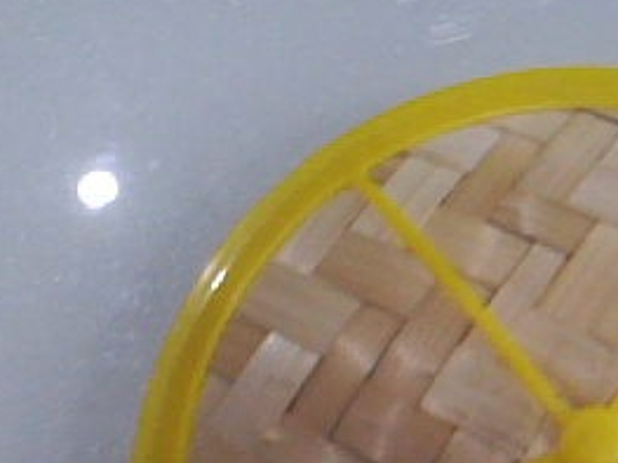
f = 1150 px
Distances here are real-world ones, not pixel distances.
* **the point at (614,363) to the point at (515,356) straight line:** 0.022 m
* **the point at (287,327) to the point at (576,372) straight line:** 0.072 m
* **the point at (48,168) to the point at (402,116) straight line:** 0.105 m
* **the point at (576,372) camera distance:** 0.257 m
